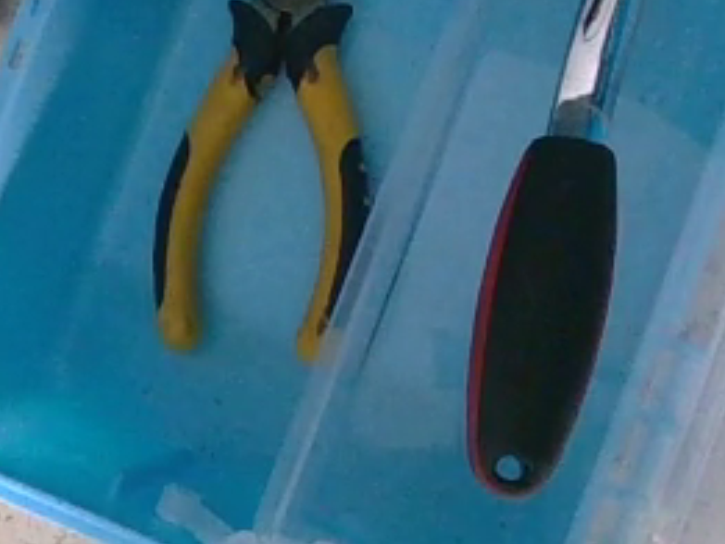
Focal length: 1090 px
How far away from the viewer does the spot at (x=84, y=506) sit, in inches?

Estimated at 9.1 inches.

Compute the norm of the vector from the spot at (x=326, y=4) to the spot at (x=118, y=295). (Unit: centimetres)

Close to 9.9 centimetres.

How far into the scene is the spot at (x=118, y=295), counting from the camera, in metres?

0.301 metres from the camera.

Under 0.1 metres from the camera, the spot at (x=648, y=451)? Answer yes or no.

no

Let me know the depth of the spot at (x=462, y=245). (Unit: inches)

Maybe 11.4 inches.

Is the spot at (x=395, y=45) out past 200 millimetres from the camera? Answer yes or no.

yes

